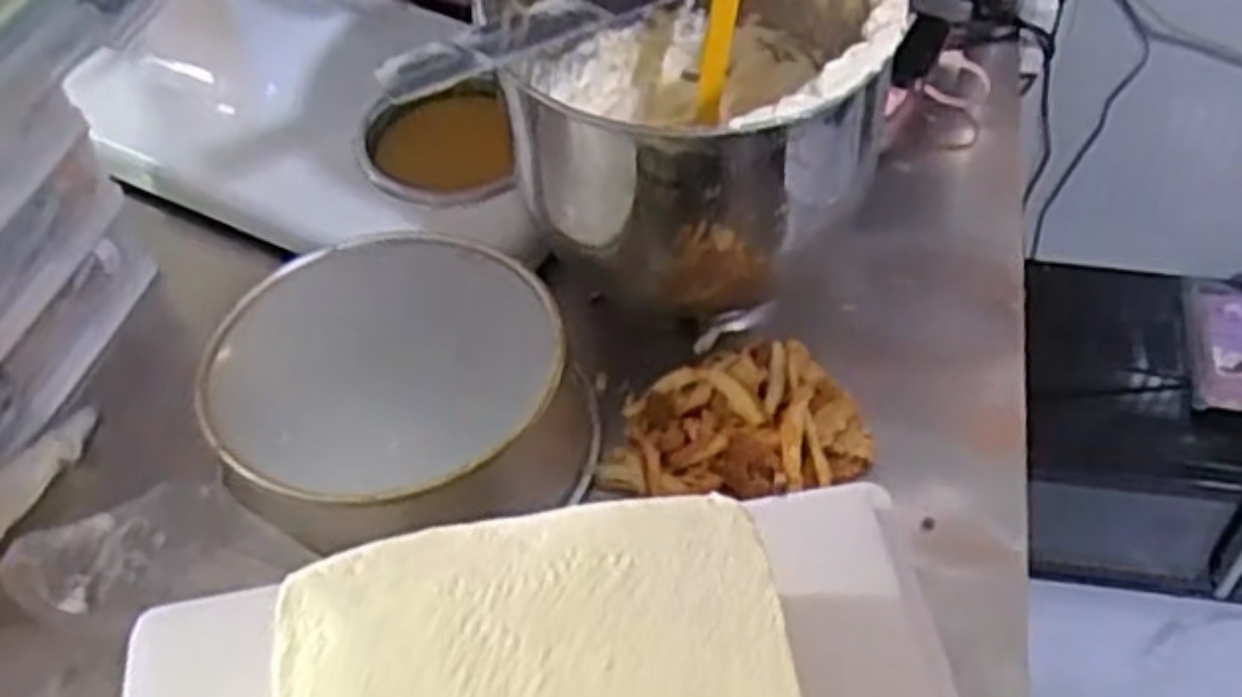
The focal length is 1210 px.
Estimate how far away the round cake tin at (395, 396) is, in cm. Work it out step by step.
Edge pixels: (194, 401), (596, 401)
True size: about 21.5 cm
Size in the image = 596 - 194 = 402 px
Depth = focal length * true size / size in the image = 1210 * 21.5 / 402 = 64.7 cm
